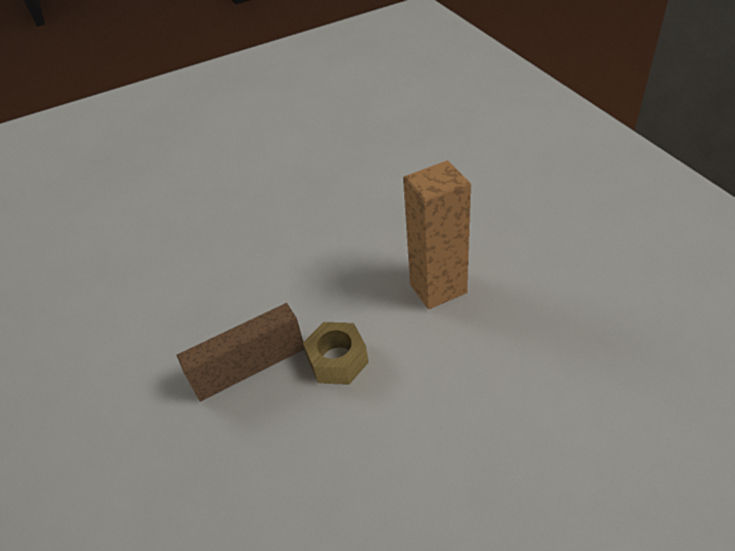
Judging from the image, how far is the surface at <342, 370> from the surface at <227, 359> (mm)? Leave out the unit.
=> 52
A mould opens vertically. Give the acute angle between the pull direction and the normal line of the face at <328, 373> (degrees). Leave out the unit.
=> 90
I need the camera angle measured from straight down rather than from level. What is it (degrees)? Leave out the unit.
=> 44
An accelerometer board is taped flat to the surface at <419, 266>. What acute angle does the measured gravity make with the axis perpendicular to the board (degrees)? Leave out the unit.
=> 90
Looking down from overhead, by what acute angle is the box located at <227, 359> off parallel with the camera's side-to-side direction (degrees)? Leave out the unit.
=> 30
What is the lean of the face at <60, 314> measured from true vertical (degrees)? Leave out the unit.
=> 90
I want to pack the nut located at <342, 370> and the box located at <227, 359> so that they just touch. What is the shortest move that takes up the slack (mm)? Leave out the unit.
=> 5
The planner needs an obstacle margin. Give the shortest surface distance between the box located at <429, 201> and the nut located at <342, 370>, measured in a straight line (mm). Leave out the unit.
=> 39
